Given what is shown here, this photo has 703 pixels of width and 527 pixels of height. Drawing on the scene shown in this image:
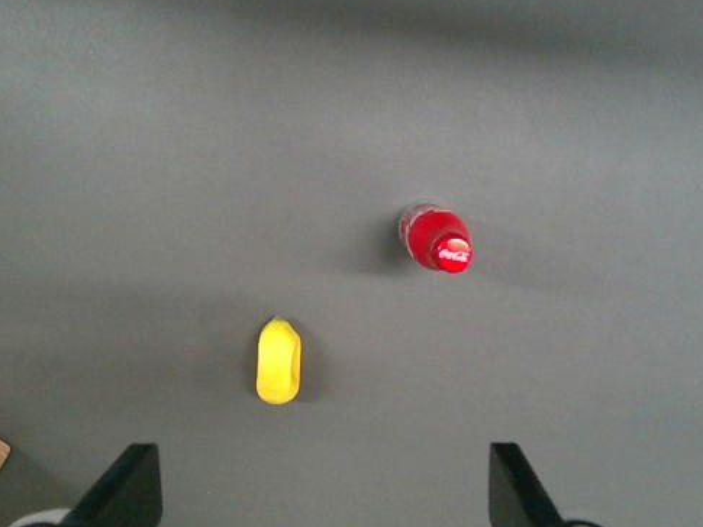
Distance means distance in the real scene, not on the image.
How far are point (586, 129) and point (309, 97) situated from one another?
0.28 m

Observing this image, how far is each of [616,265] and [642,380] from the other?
139 millimetres

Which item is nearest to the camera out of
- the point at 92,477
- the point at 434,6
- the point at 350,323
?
the point at 434,6

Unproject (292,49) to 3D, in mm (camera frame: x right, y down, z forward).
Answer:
(-58, -207, 556)

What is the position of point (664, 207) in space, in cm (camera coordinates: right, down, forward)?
(32.9, -5.9, 60.5)

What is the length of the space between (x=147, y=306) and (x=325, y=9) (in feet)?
1.14

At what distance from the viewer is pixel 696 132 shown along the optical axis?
592 mm

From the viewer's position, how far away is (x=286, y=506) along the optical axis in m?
0.66

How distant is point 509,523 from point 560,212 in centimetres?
52.3

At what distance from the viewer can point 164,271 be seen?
595 mm

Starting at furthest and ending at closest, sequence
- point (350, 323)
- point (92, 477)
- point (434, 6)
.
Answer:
point (92, 477) > point (350, 323) > point (434, 6)

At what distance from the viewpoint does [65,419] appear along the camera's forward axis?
0.63 meters

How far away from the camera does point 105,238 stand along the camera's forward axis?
0.58 metres

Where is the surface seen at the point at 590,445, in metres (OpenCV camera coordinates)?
(0.274, 0.209, 0.663)

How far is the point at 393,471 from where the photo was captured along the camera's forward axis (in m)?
0.66

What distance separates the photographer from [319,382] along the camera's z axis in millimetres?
627

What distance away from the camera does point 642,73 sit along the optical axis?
0.58 m

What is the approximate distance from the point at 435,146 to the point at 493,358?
0.785 feet

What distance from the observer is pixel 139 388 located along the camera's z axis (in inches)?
24.48

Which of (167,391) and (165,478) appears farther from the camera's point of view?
(165,478)

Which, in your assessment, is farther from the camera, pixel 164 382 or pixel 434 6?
pixel 164 382

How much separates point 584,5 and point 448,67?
0.14 meters
